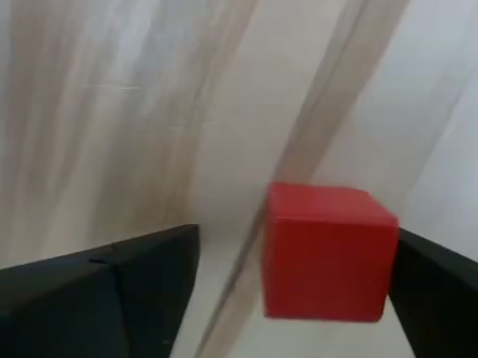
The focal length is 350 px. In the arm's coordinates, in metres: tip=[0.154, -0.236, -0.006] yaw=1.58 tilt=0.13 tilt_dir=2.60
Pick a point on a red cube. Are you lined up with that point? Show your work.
Red cube: at (328, 265)
Spot straight below the gripper: (288, 240)
Error right in the picture ~ 0.008 m
Error up in the picture ~ 0.001 m
Picture right, in the arm's axes = (cos(yaw), sin(yaw)) = (cos(1.58), sin(1.58)) = (-0.009, 1.000)
Picture up, in the arm's axes = (-sin(yaw), cos(yaw)) = (-1.000, -0.009)
Move = error right * picture right + error up * picture up = 0.008 * (-0.009, 1.000) + 0.001 * (-1.000, -0.009) = (-0.001, 0.008) m
Goal = tip + move = (0.154, -0.236) + (-0.001, 0.008) = (0.153, -0.228) m
Length of the move = sqrt((-0.001)**2 + 0.008**2) = 0.008 m
Lined up (within 0.02 m)? 0.008 < 0.02, so yes
